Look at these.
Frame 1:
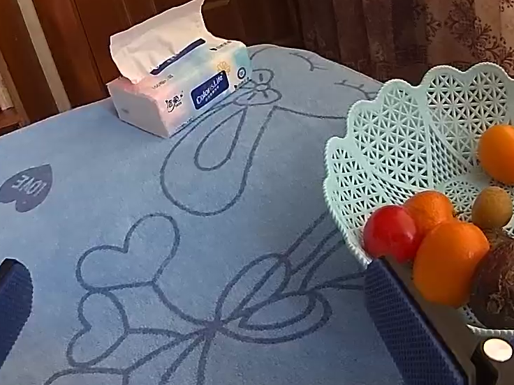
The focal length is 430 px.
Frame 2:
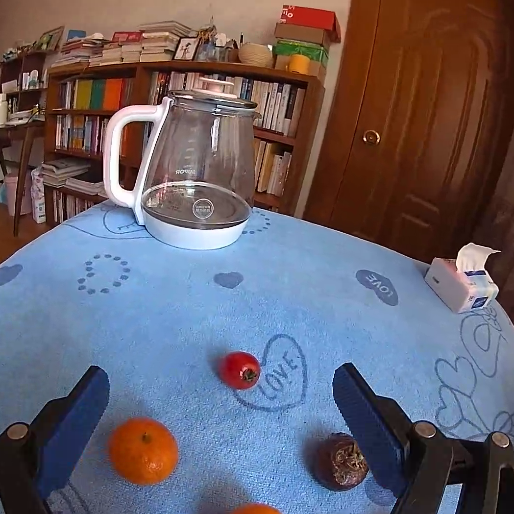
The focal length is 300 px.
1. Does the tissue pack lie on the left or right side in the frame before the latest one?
Left
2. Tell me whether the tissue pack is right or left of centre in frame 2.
Right
